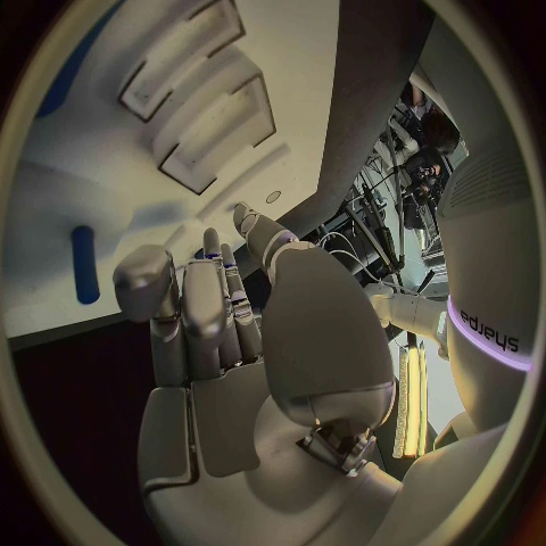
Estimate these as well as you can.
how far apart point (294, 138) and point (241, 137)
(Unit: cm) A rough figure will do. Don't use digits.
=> Seven centimetres.
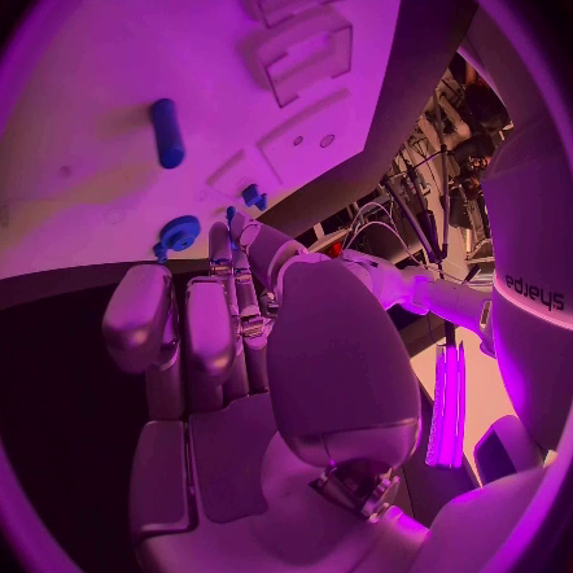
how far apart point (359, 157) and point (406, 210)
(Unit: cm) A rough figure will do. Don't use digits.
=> Forty-two centimetres.
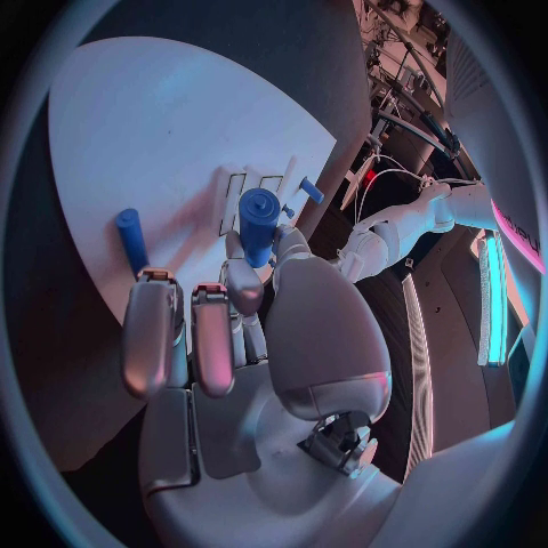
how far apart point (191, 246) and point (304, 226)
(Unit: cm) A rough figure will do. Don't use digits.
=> Forty-three centimetres.
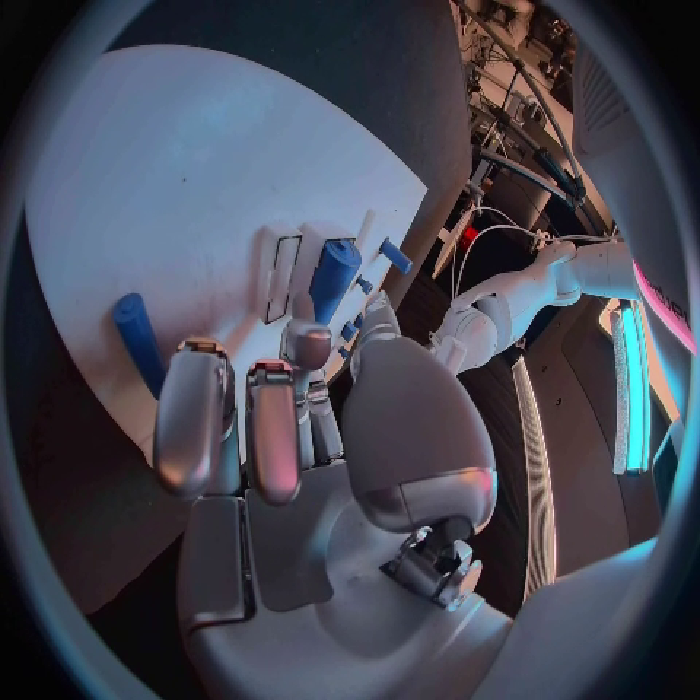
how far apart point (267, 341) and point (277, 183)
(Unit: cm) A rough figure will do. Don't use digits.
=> Eleven centimetres.
